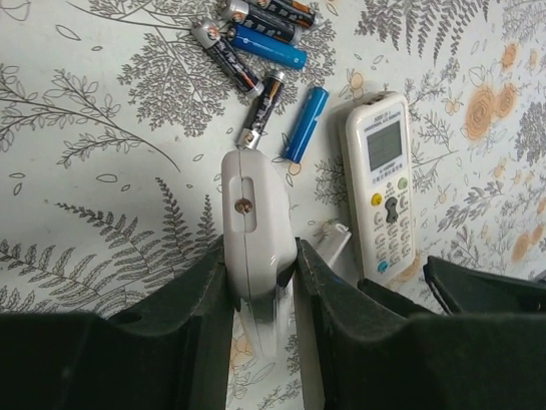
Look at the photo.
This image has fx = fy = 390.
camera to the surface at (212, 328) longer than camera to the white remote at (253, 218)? No.
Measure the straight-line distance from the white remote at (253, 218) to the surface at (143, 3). Approximately 0.108 meters.
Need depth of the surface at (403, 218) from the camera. Approximately 0.268 meters.
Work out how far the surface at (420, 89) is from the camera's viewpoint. Approximately 0.275 meters.
